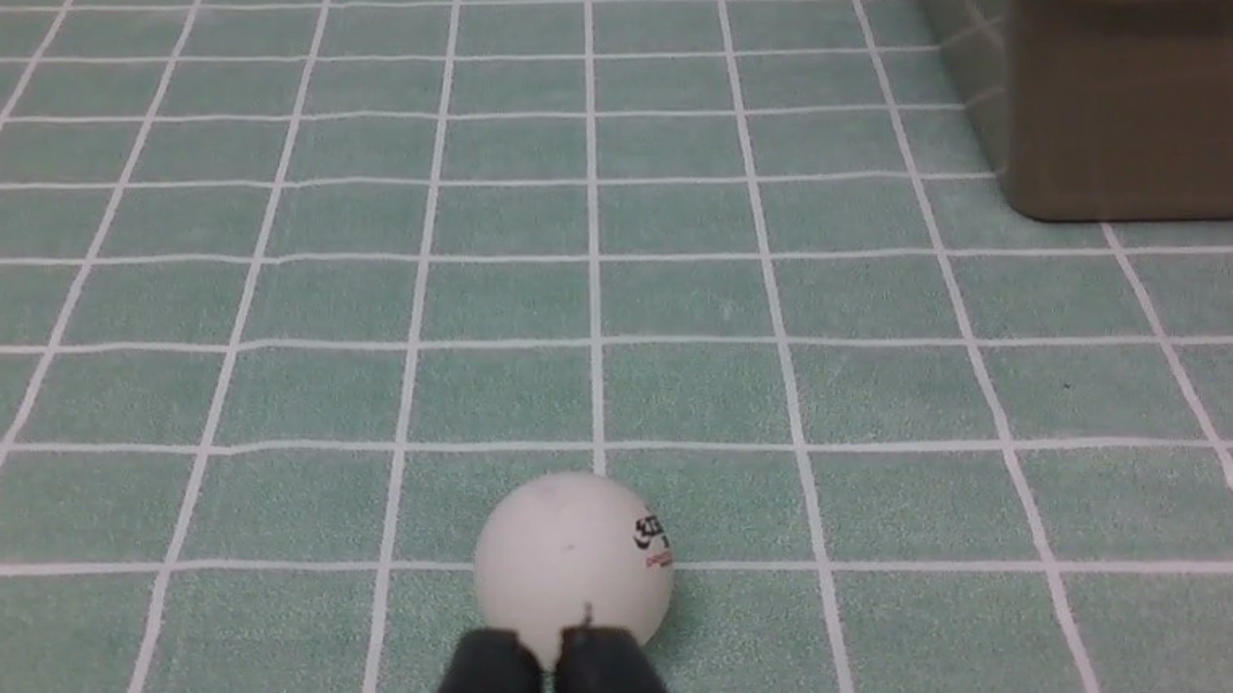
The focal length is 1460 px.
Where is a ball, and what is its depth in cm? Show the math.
Position in the image: (576, 550)
Edges: (477, 592), (666, 538)
Span in pixels = √((666 - 477)² + (592 - 538)²) = 197 px
True span ≈ 3.8 cm
Depth = focal length × true span / span in pixels = 1460 × 3.8 / 197 = 28.2 cm
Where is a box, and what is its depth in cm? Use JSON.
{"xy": [1214, 76], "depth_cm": 34.8}
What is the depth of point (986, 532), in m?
0.308
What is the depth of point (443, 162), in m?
0.428
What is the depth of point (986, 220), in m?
0.396
